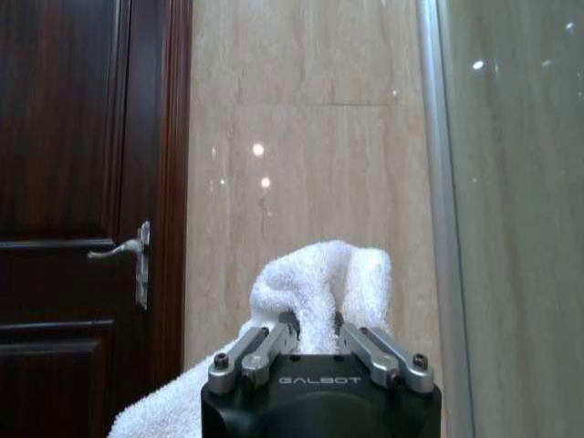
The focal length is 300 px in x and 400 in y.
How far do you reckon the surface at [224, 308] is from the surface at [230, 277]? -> My estimate is 5 centimetres.
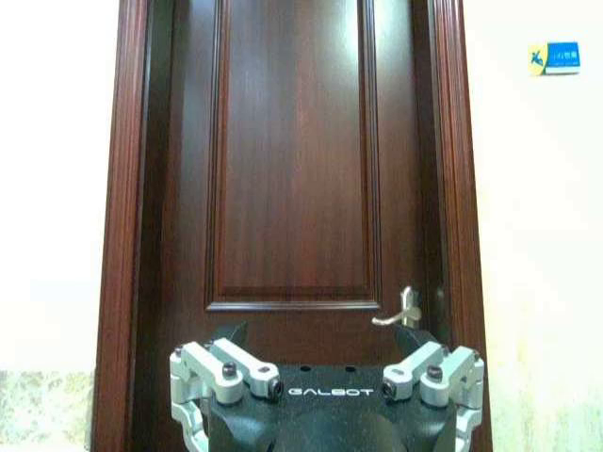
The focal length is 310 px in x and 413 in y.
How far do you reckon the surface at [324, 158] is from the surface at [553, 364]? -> My estimate is 63 centimetres.
